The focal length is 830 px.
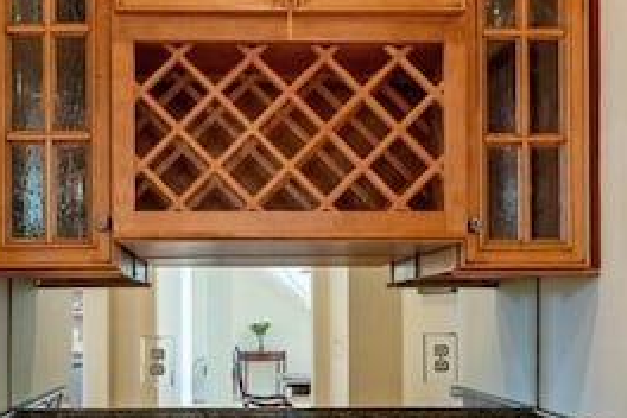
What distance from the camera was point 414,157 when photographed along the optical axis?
2072mm

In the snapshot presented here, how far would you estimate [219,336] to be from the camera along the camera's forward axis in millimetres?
2346

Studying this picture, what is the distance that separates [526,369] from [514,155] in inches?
27.1

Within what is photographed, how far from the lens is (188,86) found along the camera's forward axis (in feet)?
6.66

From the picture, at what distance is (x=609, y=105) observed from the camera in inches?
80.3

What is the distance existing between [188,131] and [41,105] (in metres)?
0.35

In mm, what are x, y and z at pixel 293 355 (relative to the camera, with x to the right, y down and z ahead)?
(-60, 420, 2342)

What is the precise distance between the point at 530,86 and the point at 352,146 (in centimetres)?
44

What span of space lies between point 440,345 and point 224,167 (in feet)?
2.87

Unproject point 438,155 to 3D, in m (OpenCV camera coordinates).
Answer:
(0.29, -0.12, 2.05)

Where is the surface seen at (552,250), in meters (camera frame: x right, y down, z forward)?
(0.57, 0.11, 2.05)

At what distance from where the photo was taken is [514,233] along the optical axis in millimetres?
2054

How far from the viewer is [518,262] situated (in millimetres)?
2035

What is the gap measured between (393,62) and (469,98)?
0.20 m

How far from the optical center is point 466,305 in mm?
2447

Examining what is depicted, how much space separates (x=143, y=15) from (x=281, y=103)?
38 cm

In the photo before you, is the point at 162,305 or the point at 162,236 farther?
the point at 162,305

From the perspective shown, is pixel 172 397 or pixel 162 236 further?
pixel 172 397

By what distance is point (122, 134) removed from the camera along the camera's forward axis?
6.33 ft

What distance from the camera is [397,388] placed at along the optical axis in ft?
7.77
